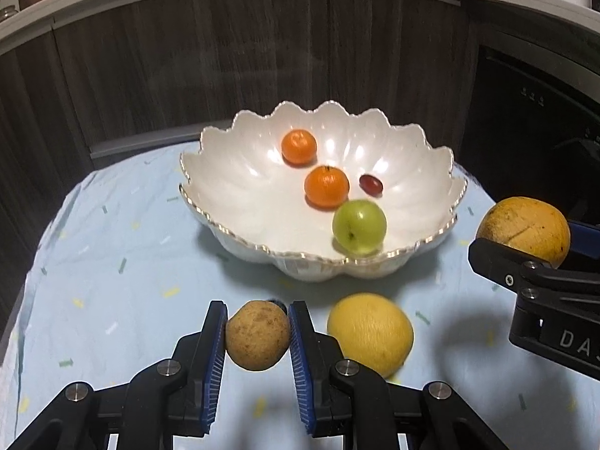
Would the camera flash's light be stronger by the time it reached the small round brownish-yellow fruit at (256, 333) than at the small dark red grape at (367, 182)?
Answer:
yes
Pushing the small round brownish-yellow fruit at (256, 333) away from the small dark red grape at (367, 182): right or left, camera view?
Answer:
left
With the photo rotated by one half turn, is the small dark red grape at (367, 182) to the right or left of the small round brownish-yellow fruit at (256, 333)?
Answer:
left
